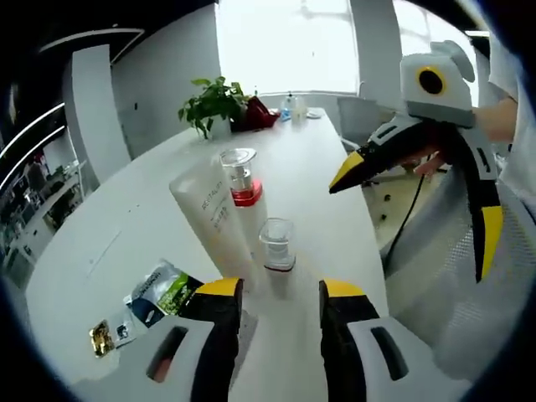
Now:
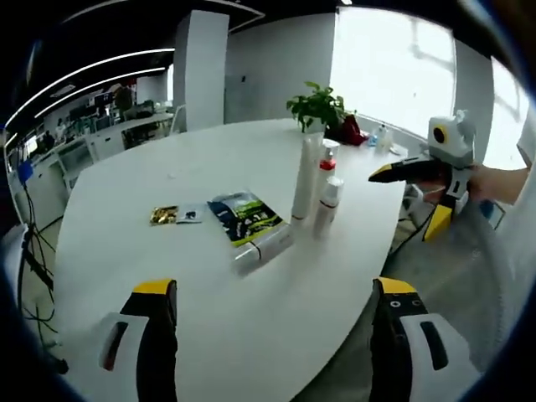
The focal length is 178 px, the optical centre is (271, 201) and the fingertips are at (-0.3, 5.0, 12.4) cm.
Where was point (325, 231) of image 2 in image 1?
[291, 289]
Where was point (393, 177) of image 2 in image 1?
[370, 173]
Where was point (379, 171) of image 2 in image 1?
[345, 171]
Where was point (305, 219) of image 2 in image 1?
[254, 284]
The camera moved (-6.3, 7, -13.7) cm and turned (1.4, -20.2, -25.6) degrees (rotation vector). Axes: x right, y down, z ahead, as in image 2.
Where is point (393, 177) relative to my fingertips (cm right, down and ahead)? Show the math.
In image 1: (370, 173)
Lens distortion: too large to triangulate
Estimated depth ≈ 24.8 cm
Right of the camera ≈ 20.6 cm
Down from the camera ≈ -3.9 cm
Offset = (right, down, depth) - fingertips = (20.6, -3.9, 24.8) - (-0.3, 5.0, 12.4) = (20.9, -8.9, 12.4) cm
Between the fingers? no
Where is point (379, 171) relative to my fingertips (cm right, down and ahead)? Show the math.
In image 1: (345, 171)
Lens distortion: too large to triangulate
Estimated depth ≈ 25.8 cm
Right of the camera ≈ 18.3 cm
Down from the camera ≈ -5.0 cm
Offset = (right, down, depth) - fingertips = (18.3, -5.0, 25.8) - (-0.3, 5.0, 12.4) = (18.6, -10.0, 13.4) cm
Between the fingers? no
